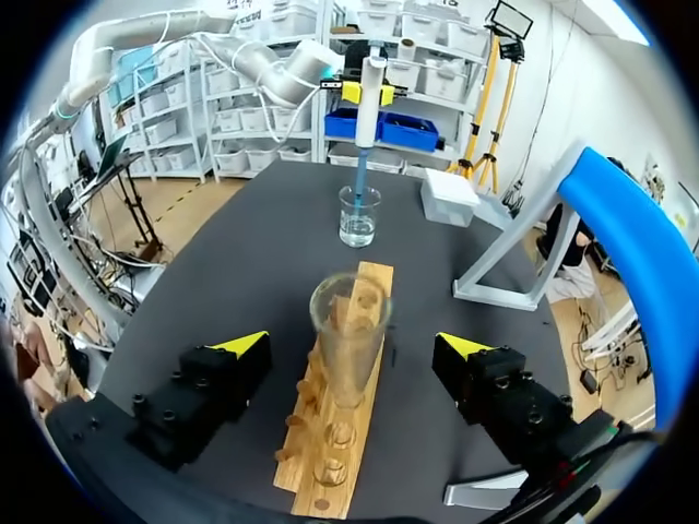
Input: Pick the nearer of the point at (351, 73) and the point at (191, 151).
Output: The point at (351, 73).
Input: How far away does the point at (321, 122) sit from the point where this was shot?
Output: 5.1 feet.
Input: From the camera, how far is the point at (179, 156)?
Output: 6.5 feet.
Input: how far is the point at (448, 141) from the point at (179, 156) in real life
Output: 9.9 feet.
Input: Which of these is closer to the viewer: the point at (280, 248) or the point at (448, 141)?
Output: The point at (280, 248).
Input: Find the distance between the point at (280, 248) and the point at (351, 73).
Output: 1.0 feet.
Input: Does the point at (362, 195) fall at a range of less than 1.5 feet from the camera? Write 1 for yes and 0 for no.
Output: 1
Input: I want to know how far the point at (362, 195) is from the point at (191, 151).
Output: 9.7 feet.
